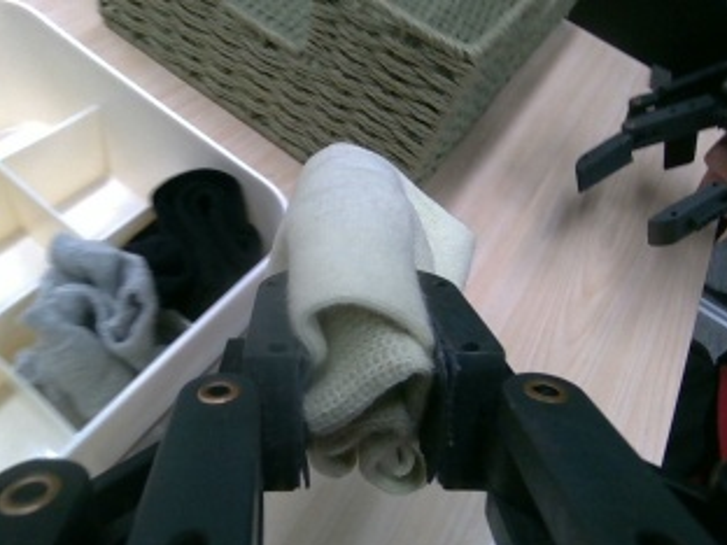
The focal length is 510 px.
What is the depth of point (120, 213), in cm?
27.5
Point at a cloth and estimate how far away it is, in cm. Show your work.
Position in the image: (89, 315)
Opposite edges: (58, 409), (121, 251)
Size in the image = √((121 − 58)² + (409 − 251)²) = 170 px
True size ≈ 6.2 cm
Distance from the camera = focal length × true size / size in the image = 510 × 6.2 / 170 = 18.6 cm
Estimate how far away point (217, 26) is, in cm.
29.9
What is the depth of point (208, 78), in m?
0.330
